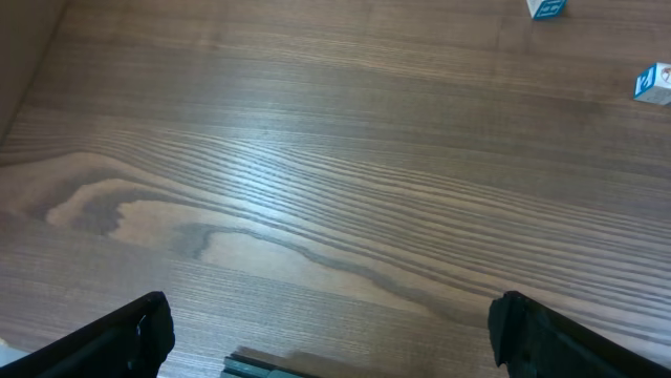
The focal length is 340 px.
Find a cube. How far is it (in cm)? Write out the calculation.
Pixel: (653, 82)
Edge pixels: (652, 65), (652, 102)
Apparent size = 102 - 65 = 37 px
Physical size ≈ 3.8 cm
Distance from the camera = focal length × physical size / apparent size = 340 × 3.8 / 37 = 34.9 cm
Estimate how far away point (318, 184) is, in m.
0.397
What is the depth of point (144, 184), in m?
0.425
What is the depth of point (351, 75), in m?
0.428
